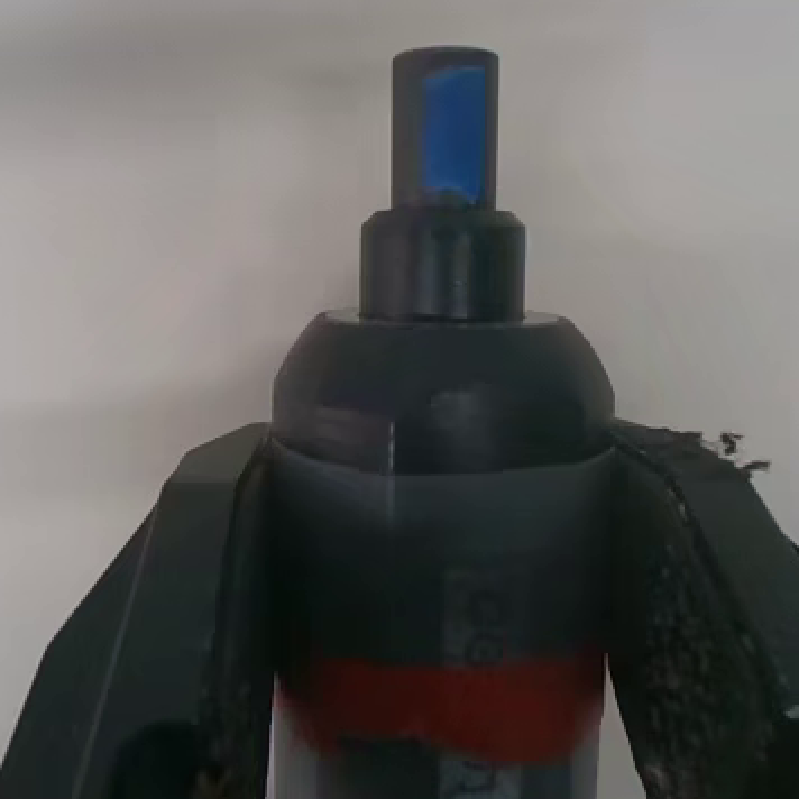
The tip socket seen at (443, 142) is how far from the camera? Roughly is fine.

About 8 cm.

